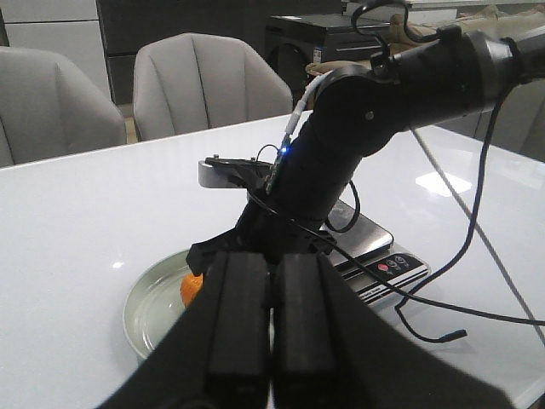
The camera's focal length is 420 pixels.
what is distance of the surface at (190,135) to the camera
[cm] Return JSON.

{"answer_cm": 94.9}

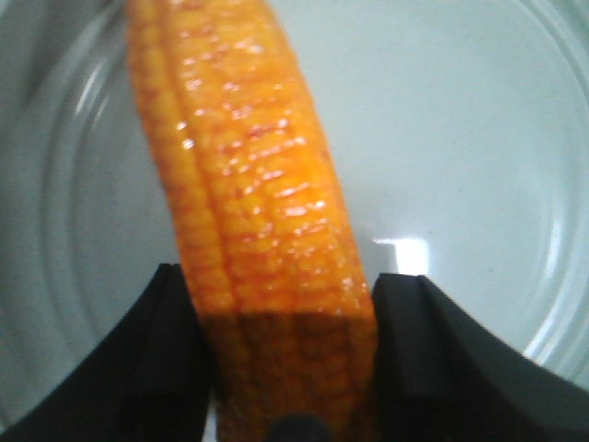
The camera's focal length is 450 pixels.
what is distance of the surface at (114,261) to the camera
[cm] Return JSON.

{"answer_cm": 11.8}

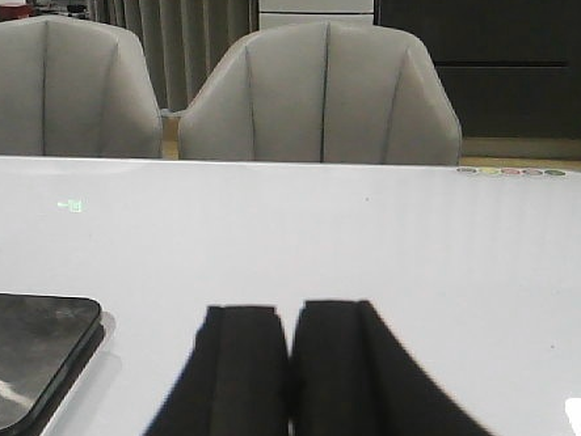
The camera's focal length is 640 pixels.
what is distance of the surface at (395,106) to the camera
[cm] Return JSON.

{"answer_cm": 110.2}

